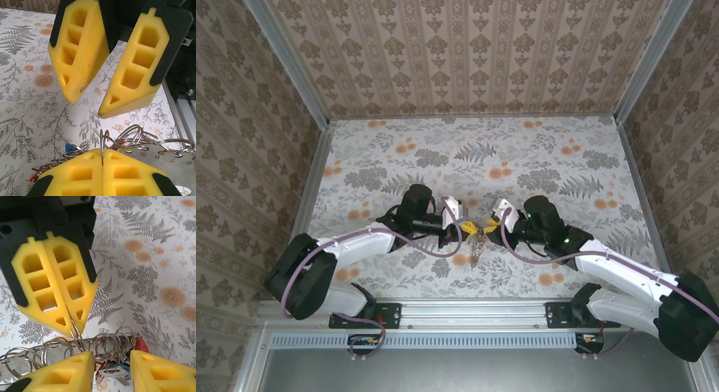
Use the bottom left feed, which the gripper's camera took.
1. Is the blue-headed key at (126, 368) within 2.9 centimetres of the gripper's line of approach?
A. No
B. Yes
A
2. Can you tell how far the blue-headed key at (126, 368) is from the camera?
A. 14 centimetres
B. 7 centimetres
A
